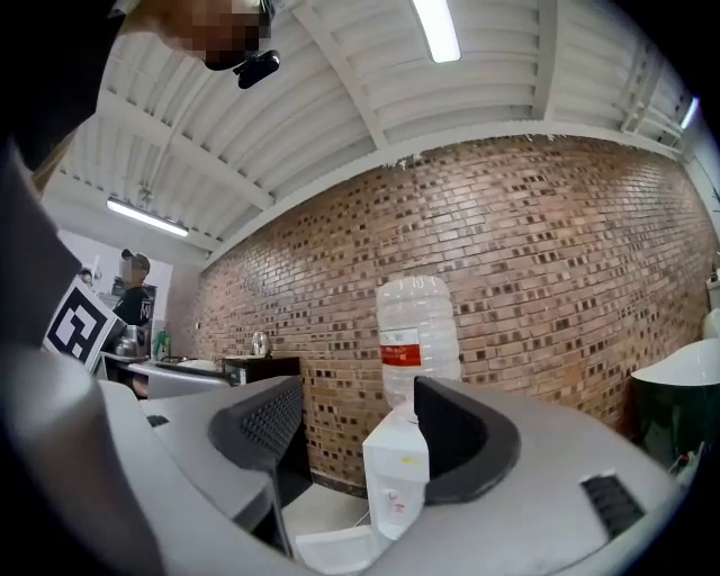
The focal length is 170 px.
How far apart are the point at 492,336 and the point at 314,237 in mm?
1376

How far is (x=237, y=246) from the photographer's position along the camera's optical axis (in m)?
1.939

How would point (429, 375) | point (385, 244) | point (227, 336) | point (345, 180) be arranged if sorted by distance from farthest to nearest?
point (227, 336), point (345, 180), point (385, 244), point (429, 375)

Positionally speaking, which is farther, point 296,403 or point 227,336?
point 227,336

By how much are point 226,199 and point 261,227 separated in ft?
2.487

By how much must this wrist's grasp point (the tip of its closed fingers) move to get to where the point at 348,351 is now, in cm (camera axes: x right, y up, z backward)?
(-8.2, -32.3, -90.3)

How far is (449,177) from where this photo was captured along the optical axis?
3.143ft

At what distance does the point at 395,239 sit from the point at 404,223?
0.123m

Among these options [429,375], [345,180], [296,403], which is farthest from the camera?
[345,180]

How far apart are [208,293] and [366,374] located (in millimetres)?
2756

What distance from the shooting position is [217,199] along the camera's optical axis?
1.669 m

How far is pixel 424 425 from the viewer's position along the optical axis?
0.088 metres

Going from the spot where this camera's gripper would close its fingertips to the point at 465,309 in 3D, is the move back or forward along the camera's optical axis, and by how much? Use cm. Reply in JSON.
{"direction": "forward", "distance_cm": 68.5}

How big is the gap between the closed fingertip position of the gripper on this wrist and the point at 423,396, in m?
0.049

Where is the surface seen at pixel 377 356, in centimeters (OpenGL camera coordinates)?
(8.4, -37.4, -93.1)

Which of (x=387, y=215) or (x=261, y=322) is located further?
(x=261, y=322)

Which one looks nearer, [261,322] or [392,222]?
[392,222]

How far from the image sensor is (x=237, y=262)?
1.831 metres

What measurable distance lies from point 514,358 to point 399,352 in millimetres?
700

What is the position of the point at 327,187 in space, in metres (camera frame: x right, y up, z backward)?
(-0.320, 0.956, -1.412)

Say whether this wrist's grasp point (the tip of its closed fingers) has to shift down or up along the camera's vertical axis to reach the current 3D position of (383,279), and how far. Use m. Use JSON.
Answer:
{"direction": "up", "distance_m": 0.119}

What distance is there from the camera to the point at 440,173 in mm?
990

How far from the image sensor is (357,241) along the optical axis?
1144 mm

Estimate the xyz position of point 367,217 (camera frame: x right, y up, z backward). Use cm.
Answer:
(3.3, 52.0, -115.4)

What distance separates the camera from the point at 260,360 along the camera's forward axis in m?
0.841

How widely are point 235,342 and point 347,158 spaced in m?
2.293

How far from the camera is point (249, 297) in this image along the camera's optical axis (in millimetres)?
1563
